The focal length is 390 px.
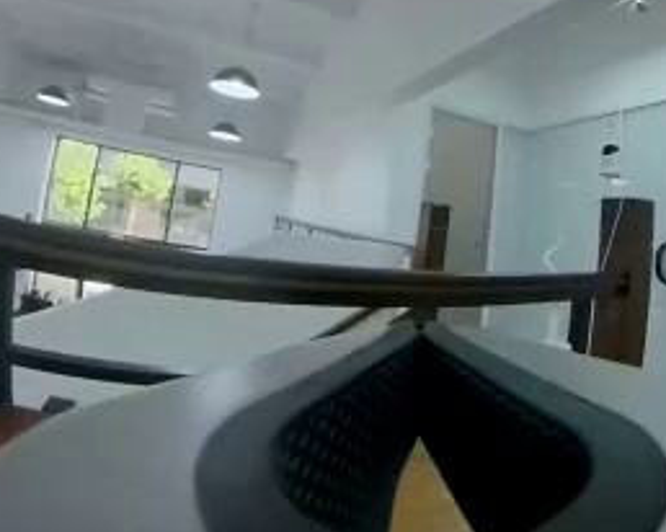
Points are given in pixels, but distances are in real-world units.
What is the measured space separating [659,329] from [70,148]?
27.855 feet

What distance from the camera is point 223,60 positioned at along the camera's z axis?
214.71 inches

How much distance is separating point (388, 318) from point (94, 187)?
612.6 centimetres

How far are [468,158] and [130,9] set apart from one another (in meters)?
4.78

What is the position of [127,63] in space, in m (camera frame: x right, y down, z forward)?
(-3.611, -3.112, 5.784)

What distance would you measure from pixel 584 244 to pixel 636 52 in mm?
1889

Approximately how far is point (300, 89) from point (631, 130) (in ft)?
16.35

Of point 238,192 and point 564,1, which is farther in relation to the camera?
point 238,192

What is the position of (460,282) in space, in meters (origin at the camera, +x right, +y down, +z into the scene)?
(0.298, 0.049, 0.919)

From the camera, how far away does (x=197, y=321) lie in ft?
7.61

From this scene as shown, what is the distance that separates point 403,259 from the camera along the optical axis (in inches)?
104.61

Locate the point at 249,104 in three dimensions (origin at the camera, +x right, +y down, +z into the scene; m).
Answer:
(-1.532, -2.681, 6.387)

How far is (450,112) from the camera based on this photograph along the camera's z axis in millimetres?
3646

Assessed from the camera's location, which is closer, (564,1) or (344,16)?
(564,1)

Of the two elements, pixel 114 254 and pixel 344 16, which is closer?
pixel 114 254

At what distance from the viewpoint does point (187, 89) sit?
6.08 meters

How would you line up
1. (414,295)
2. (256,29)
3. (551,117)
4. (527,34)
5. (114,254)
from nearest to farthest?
(114,254) → (414,295) → (527,34) → (551,117) → (256,29)

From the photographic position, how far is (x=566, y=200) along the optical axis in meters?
3.43

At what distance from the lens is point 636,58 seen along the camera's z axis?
245.4 centimetres

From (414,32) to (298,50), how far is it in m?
3.14

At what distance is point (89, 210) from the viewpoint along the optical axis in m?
6.54

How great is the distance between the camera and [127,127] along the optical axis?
582.7cm

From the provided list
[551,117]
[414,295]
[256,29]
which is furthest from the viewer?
[256,29]
